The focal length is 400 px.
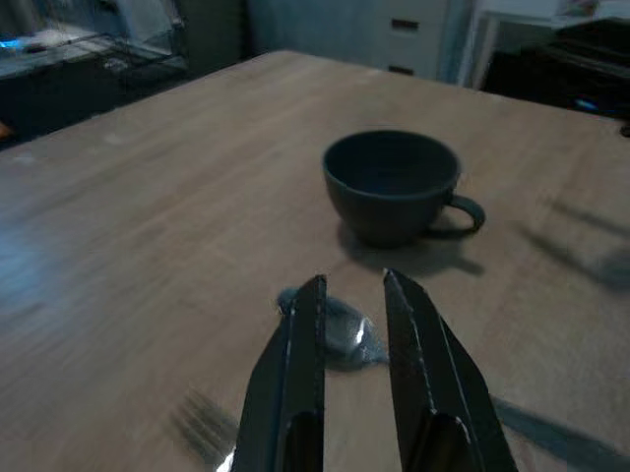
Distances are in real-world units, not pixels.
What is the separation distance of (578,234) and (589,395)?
14.7 cm

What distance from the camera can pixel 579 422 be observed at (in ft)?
0.696

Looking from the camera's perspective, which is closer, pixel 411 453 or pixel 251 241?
pixel 411 453

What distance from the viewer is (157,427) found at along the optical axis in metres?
0.211

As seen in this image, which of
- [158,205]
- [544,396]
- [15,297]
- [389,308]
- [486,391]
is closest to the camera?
[486,391]

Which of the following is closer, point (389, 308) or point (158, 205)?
point (389, 308)

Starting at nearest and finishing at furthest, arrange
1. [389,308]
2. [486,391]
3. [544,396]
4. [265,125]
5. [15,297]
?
[486,391] → [389,308] → [544,396] → [15,297] → [265,125]

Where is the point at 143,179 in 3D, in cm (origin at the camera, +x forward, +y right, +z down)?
(40.6, -17.6, -5.7)

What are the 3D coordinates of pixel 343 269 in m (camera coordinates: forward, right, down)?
(0.299, 0.019, 0.026)

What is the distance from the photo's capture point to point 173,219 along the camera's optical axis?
1.158 ft

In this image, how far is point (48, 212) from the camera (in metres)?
0.365

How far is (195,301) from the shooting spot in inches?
11.02

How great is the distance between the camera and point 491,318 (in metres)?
0.265

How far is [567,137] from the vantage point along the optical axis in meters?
0.446

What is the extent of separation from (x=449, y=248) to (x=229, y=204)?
19.5 cm

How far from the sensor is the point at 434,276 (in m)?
0.295

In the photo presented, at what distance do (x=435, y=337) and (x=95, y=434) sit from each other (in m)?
0.209

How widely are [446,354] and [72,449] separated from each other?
0.215 meters

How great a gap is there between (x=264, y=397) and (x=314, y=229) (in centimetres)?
27.0

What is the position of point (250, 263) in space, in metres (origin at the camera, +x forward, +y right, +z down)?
(0.307, -0.051, 0.021)

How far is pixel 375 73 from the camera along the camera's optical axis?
618mm

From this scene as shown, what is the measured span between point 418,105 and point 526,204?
225 mm

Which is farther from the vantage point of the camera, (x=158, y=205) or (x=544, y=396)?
(x=158, y=205)
